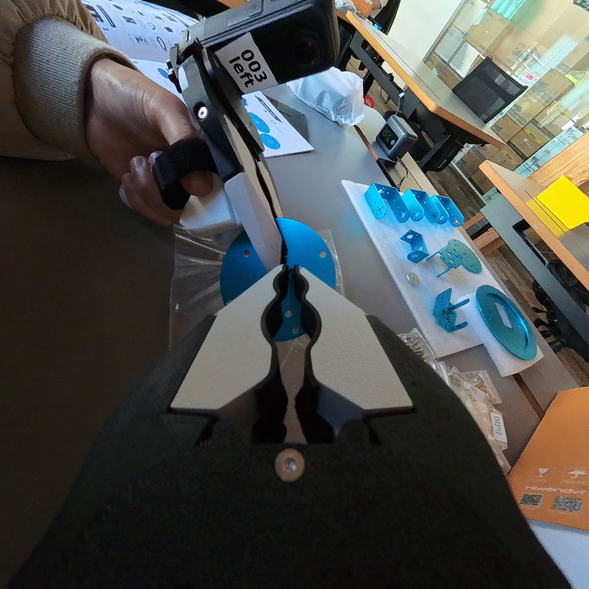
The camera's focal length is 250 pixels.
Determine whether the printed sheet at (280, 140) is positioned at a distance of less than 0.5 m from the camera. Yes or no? Yes
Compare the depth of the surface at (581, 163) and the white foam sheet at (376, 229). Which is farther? The surface at (581, 163)
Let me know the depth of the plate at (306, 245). 0.155 m
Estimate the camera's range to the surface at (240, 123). 0.170 m
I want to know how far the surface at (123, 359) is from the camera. 0.169 m
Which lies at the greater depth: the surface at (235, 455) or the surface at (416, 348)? The surface at (416, 348)
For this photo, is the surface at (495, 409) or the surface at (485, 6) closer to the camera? The surface at (495, 409)
